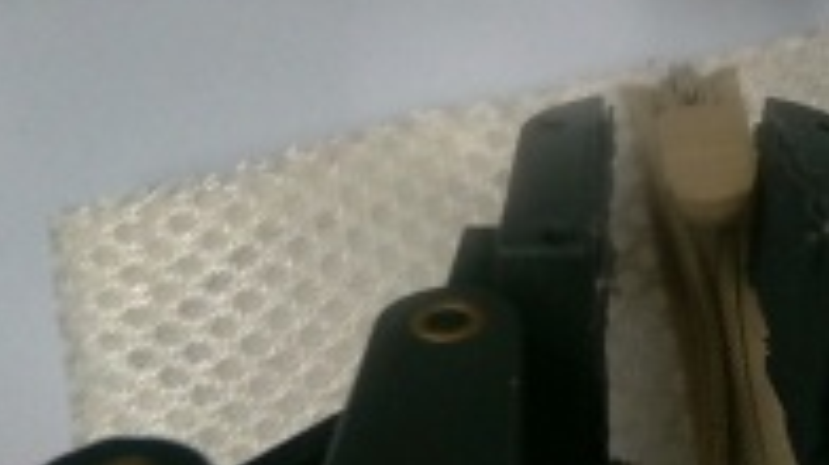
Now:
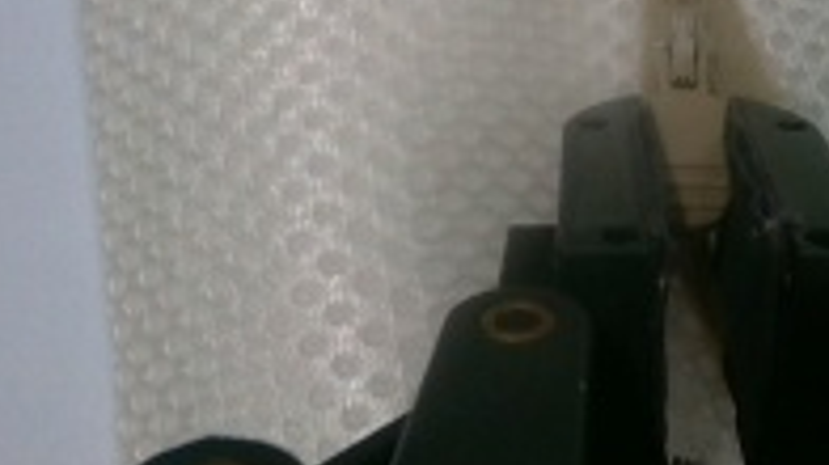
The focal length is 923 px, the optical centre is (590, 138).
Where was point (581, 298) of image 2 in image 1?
on the gripper
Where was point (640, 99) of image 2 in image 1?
moved
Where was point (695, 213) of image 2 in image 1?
moved
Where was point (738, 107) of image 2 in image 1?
on the gripper
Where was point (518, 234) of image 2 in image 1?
on the gripper
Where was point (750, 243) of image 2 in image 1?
on the gripper
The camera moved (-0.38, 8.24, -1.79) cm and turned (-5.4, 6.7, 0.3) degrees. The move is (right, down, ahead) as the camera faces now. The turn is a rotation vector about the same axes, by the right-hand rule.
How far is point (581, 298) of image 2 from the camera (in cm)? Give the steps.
Same point in image 1: it moves with the camera, so can't triangulate
Depth ≈ 7.5 cm
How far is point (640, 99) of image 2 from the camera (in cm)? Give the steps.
Same point in image 1: it moved, so can't triangulate
Depth ≈ 10.1 cm
